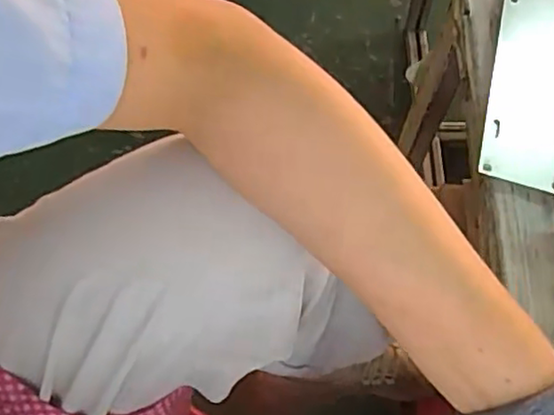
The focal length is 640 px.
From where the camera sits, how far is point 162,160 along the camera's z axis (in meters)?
0.343

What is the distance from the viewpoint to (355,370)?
661mm

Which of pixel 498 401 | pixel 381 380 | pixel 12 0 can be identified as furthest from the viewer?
pixel 381 380

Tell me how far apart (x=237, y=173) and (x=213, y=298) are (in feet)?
0.255

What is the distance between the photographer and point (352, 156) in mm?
265

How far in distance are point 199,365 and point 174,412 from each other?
8.9cm

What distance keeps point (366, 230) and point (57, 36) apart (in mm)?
139

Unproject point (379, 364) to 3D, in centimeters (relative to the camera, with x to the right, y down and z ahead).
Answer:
(10.9, 16.3, 67.5)

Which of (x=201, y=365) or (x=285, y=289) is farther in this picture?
(x=201, y=365)

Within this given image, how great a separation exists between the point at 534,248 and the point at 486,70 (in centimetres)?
13.4

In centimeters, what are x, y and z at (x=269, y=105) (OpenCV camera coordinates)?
(-0.3, -4.3, 26.7)

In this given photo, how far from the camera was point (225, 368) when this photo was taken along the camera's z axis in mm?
381

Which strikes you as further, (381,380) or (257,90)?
(381,380)

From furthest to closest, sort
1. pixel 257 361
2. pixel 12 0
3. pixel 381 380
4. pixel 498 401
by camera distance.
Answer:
pixel 381 380 > pixel 257 361 > pixel 498 401 > pixel 12 0

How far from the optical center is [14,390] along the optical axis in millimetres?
387

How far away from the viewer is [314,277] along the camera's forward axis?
356 millimetres

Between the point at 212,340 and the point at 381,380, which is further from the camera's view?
the point at 381,380

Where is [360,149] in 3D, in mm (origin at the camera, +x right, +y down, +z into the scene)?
(35, -24, 264)

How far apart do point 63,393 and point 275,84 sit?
23.5 cm

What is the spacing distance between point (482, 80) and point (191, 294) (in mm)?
259

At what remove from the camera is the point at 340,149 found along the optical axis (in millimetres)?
265

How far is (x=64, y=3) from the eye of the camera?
0.238 meters

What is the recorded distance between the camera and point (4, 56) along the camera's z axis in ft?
0.715
